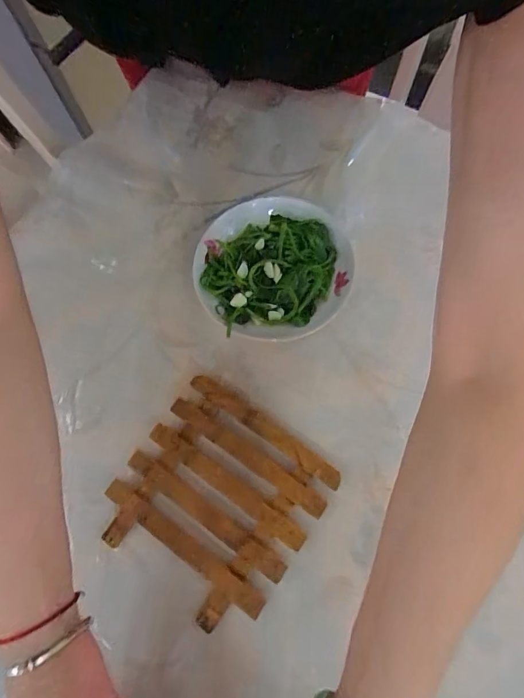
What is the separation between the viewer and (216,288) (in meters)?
0.431

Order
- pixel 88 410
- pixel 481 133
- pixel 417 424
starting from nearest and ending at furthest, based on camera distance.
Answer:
pixel 481 133 < pixel 417 424 < pixel 88 410

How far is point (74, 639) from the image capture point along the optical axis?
0.285 meters

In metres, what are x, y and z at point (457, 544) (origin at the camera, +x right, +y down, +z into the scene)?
(0.108, 0.107, 0.223)

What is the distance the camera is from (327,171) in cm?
49.9

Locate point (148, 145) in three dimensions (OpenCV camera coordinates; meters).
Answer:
(-0.146, -0.261, 0.521)

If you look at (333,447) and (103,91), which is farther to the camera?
(103,91)

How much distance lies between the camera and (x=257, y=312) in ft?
1.427

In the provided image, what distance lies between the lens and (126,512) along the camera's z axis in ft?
1.256

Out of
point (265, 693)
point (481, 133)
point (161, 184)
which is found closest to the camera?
point (481, 133)

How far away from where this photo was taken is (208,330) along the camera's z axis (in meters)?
0.437

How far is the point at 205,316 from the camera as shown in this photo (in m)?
0.440

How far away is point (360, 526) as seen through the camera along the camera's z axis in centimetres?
37.9

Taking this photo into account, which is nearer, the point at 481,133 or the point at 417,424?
the point at 481,133

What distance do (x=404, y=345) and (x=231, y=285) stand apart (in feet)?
0.648

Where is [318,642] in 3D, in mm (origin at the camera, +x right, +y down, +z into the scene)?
(49, 254, 350)

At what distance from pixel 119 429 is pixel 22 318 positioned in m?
0.171

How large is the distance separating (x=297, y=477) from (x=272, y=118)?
0.454m

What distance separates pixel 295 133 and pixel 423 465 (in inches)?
17.60

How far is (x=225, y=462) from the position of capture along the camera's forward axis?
1.283 ft

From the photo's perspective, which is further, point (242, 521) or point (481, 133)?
point (242, 521)

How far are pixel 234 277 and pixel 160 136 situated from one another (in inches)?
9.79

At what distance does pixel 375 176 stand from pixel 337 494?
377 millimetres
